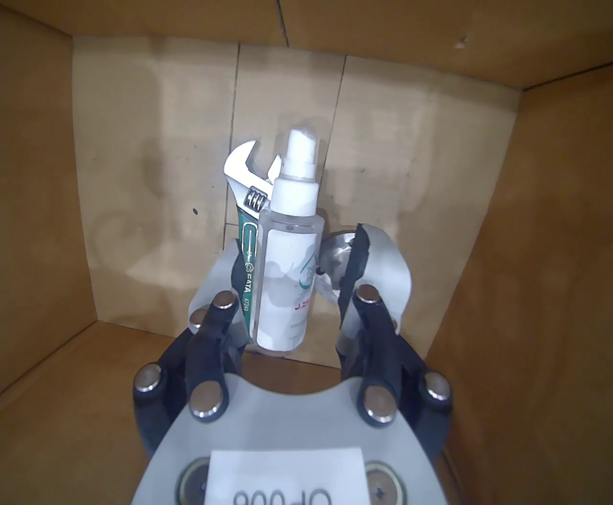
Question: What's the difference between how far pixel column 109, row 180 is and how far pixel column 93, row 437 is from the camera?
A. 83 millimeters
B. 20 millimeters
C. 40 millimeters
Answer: C

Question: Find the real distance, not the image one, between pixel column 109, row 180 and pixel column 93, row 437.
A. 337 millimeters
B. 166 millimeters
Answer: B

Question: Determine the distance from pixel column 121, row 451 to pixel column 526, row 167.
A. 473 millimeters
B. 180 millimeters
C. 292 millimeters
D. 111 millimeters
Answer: C

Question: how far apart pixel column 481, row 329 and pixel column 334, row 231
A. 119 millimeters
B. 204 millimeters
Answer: A

